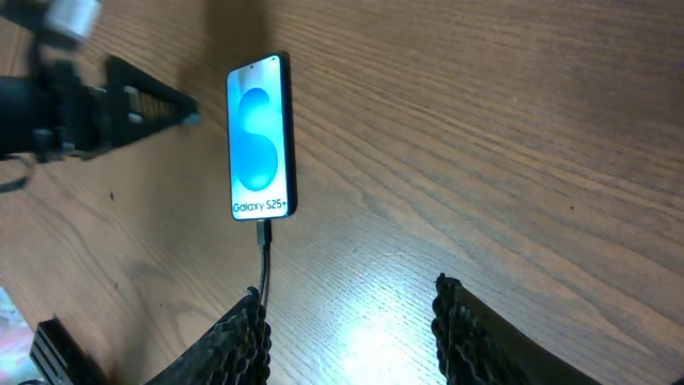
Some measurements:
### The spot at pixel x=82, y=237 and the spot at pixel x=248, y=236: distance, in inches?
approx 12.9 inches

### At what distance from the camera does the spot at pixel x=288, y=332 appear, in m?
I'd say 0.325 metres.

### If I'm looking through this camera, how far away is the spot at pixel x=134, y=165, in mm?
About 451 millimetres.

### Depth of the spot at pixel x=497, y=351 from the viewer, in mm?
Estimated at 63 millimetres.

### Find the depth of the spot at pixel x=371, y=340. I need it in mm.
Around 284 millimetres.

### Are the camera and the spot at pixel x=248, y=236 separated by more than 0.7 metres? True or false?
false

